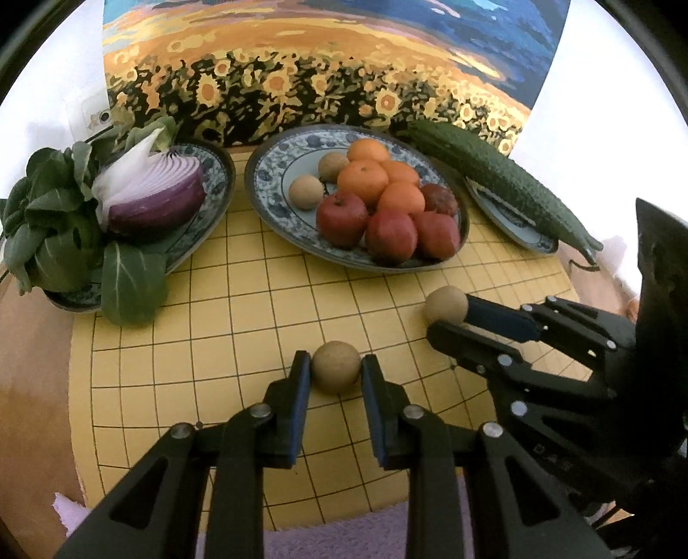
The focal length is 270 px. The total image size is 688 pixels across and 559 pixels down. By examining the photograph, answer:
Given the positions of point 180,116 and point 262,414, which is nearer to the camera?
point 262,414

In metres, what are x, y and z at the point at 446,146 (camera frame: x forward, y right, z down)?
(0.205, 0.108, -0.138)

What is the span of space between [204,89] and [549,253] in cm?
37.1

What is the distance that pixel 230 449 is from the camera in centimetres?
6.0

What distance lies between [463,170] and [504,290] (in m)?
0.123

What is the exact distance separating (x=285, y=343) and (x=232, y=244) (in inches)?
2.88

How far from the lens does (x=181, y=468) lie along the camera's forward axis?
0.050 m

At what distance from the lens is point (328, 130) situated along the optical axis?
22.1cm

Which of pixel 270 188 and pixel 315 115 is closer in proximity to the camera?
pixel 270 188

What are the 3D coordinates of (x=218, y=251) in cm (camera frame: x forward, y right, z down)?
(15.4, -7.1, -2.6)

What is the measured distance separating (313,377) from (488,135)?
0.356 metres

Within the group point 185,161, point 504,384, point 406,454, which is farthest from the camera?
point 185,161

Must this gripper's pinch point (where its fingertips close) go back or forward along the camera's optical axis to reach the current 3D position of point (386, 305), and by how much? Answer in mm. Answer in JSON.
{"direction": "forward", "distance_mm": 26}

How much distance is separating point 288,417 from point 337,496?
63 mm

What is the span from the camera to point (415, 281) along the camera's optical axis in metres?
0.169

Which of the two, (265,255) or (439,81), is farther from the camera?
(439,81)

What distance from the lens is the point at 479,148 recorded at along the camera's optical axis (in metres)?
0.199

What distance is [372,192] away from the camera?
16.2cm

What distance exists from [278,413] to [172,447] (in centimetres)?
3.7

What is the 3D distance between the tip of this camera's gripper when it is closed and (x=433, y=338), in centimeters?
5.8

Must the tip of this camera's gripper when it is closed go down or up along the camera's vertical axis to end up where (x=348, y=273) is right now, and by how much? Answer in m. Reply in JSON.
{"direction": "up", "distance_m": 0.047}

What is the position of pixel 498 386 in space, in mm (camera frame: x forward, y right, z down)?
(95, 74, 41)

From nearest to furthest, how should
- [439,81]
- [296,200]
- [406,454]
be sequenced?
[406,454] < [296,200] < [439,81]

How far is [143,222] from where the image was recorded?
10.5cm

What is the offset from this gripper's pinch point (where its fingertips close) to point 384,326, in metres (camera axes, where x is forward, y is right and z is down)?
(0.018, 0.030, -0.015)

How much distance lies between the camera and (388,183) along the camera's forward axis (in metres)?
0.168

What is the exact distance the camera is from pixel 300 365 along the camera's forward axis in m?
0.109
